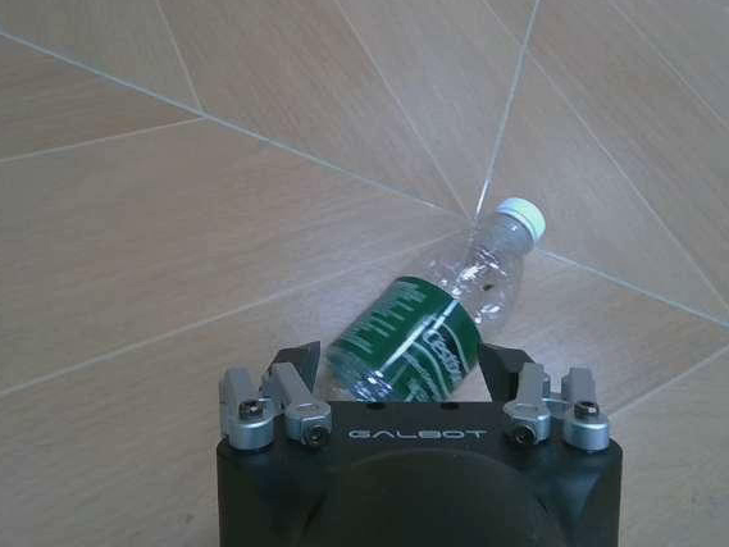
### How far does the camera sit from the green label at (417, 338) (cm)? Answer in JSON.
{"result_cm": 22.9}

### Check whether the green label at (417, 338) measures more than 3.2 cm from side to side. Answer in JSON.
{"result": true}

